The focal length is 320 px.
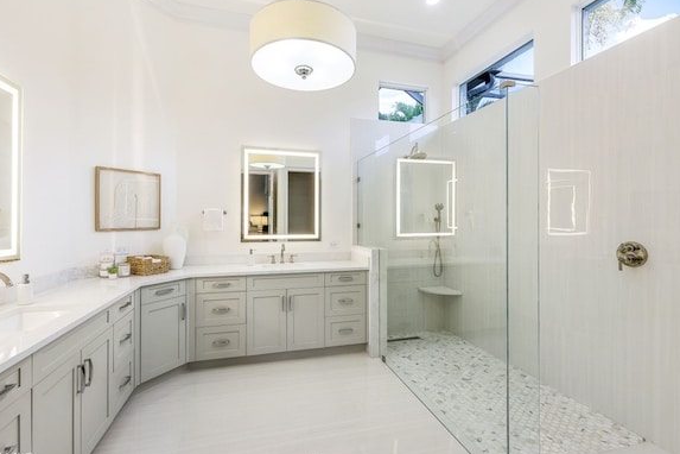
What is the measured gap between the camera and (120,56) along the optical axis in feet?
9.24

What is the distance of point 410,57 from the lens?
4.05 metres

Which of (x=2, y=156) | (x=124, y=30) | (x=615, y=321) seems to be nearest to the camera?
(x=2, y=156)

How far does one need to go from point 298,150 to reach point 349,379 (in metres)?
2.41

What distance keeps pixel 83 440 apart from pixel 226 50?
3.46 meters

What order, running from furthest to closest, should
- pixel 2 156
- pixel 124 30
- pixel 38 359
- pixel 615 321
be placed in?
pixel 124 30, pixel 615 321, pixel 2 156, pixel 38 359

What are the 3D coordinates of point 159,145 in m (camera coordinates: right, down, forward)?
(-1.79, -0.81, 3.14)

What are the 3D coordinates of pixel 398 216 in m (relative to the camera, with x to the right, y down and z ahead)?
(0.59, -0.11, 3.35)

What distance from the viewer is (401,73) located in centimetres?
404

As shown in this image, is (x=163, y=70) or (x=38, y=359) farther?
(x=163, y=70)

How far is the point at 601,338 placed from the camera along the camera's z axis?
2.27 m

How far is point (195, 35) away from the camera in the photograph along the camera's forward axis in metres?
3.29

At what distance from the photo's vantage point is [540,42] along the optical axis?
2894 mm

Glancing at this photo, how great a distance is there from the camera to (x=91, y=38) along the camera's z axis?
261cm

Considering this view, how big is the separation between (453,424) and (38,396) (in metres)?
2.27

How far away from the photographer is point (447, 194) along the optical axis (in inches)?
112

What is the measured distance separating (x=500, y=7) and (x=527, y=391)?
3445 mm

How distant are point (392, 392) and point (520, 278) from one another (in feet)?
4.35

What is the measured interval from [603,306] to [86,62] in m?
4.30

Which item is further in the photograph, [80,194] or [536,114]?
[80,194]

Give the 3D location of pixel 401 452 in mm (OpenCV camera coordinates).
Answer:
(364, 1334, 1967)

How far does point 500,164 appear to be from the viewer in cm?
220

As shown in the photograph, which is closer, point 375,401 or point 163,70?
point 375,401
